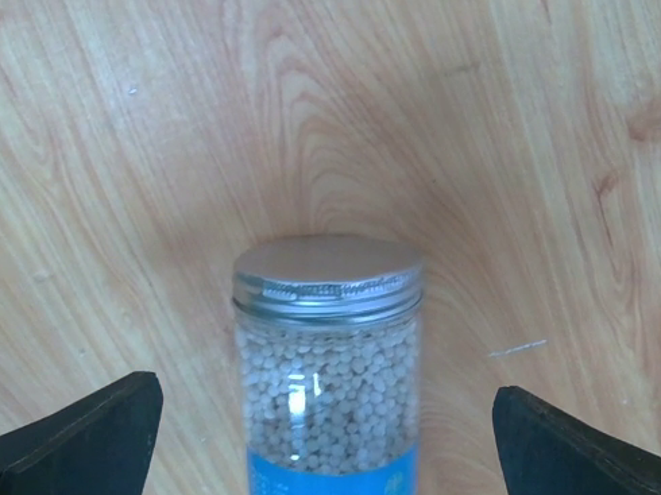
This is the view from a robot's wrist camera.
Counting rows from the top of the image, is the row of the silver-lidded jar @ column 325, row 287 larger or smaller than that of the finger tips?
Smaller
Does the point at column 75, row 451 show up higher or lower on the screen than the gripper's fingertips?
Lower
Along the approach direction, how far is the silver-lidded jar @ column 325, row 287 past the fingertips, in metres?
0.023
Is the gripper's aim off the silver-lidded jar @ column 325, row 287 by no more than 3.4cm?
Yes
